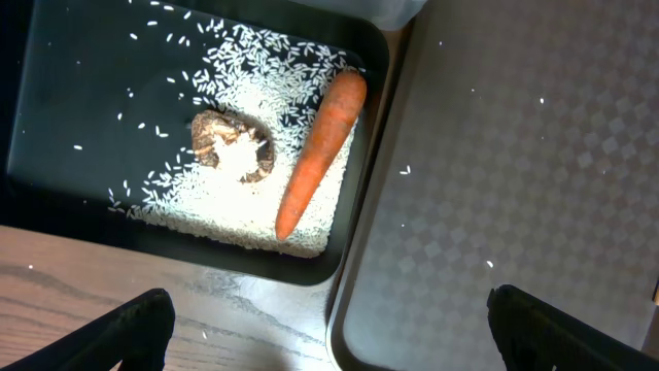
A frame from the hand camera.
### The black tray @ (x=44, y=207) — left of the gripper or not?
yes

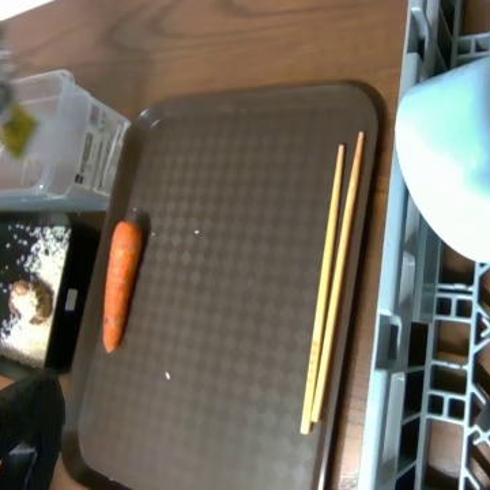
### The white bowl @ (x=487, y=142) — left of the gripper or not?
no

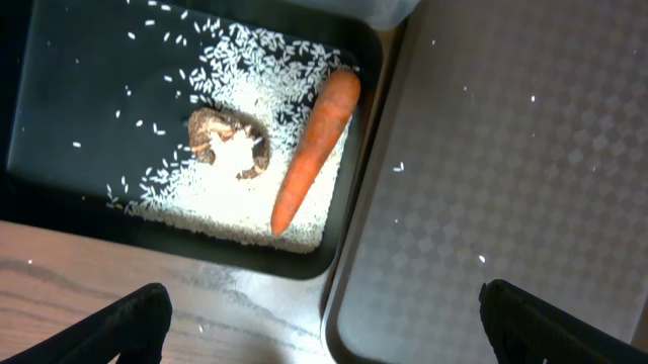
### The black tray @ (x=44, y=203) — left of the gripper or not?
yes

